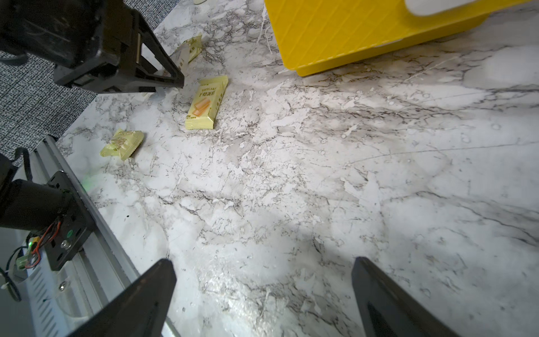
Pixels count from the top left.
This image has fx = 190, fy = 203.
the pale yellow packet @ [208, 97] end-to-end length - 8.5 cm
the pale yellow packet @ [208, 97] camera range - 29.3 cm
